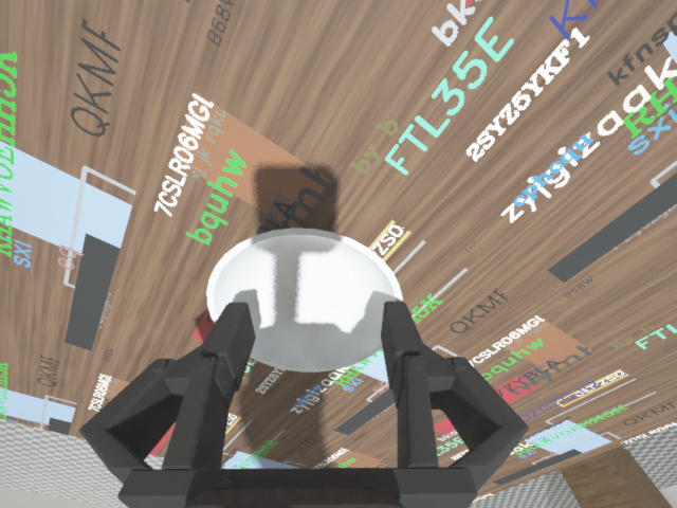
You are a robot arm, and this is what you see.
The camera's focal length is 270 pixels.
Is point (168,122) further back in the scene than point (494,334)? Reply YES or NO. NO.
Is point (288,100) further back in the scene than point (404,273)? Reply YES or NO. NO.
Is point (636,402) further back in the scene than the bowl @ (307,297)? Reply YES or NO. YES.
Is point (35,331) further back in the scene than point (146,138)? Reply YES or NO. YES.
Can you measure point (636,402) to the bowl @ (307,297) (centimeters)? 28.1 cm.
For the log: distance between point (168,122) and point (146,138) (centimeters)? 1.3 cm.
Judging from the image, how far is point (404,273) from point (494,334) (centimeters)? 8.1 cm.
